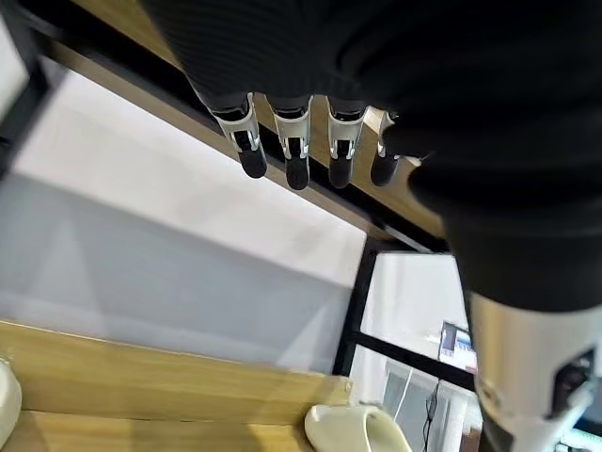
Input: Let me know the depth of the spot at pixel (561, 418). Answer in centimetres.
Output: I'd say 7 cm.
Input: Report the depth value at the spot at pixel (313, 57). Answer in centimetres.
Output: Looks like 6 cm.
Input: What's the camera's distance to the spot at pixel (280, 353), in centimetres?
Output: The spot at pixel (280, 353) sits about 54 cm away.
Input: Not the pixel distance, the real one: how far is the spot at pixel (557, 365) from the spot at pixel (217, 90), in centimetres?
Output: Approximately 11 cm.
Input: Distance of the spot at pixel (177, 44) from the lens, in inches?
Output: 3 in or so.
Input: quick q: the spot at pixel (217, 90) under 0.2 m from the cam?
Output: yes
